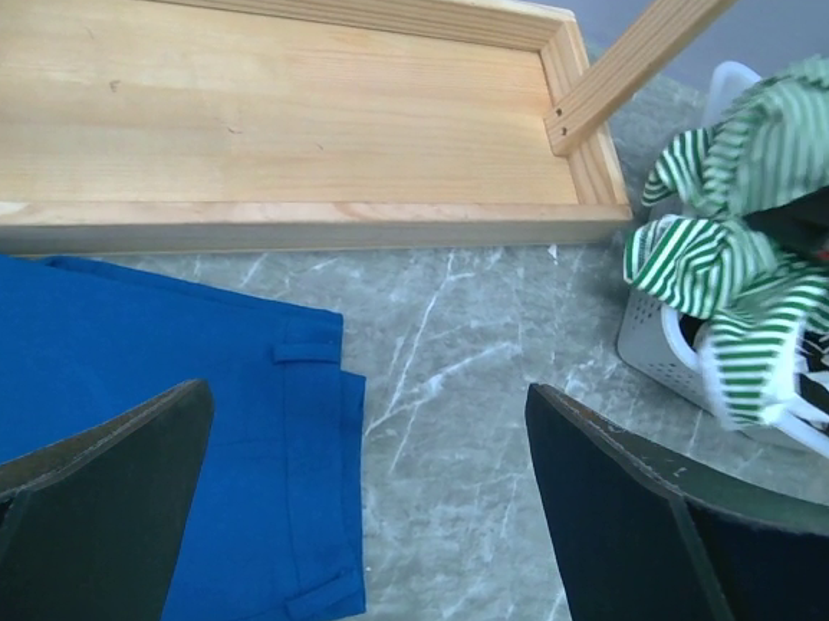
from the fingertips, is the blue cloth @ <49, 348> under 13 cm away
no
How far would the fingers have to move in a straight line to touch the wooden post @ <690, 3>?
43.2 cm
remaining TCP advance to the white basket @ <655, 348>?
21.5 cm
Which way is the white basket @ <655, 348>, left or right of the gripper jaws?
right
